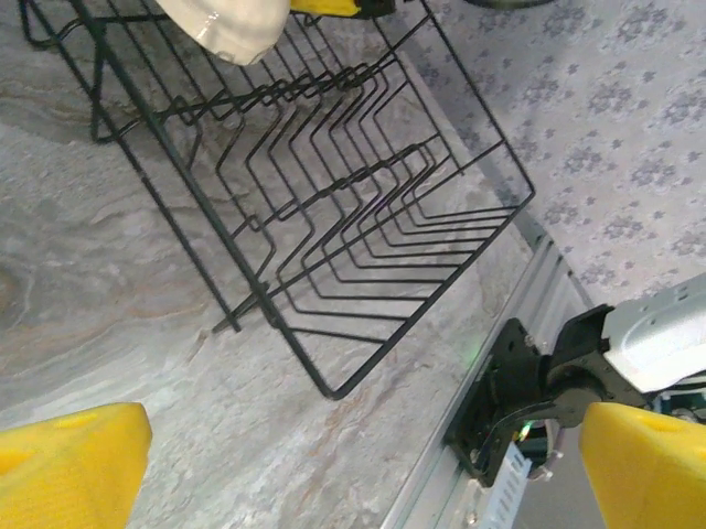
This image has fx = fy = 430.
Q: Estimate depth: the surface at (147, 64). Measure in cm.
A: 33.2 cm
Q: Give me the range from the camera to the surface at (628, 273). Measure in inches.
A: 25.7 in
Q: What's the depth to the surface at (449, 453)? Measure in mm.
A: 402 mm
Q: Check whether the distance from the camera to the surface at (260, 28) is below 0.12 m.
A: no
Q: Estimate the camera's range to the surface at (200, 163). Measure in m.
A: 0.336 m
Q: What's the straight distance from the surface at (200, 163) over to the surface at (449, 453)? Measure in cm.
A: 33.6 cm
